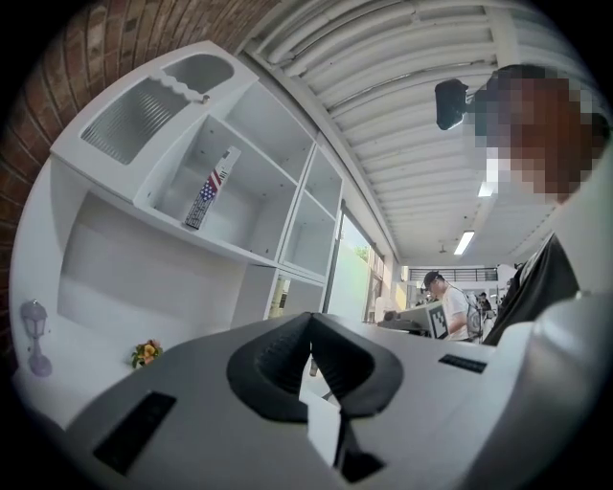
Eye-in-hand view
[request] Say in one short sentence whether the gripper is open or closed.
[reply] The gripper looks closed, with its finger tips together.
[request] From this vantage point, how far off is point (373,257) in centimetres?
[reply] Close to 330.5 centimetres.
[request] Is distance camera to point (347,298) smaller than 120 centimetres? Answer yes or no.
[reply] No
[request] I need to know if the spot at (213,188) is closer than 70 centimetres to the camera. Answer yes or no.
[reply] Yes
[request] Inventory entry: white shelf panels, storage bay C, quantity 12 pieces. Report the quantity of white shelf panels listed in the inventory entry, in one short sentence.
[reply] The entry lists 12 pieces.
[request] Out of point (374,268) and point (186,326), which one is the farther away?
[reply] Point (374,268), I'd say.
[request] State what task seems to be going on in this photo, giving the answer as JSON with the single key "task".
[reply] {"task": "working with a gripper near a white shelf unit, exact goal unclear"}
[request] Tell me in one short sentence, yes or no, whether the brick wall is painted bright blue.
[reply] No, the brick wall is reddish brown.
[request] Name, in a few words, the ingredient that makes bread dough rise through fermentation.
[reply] Yeast
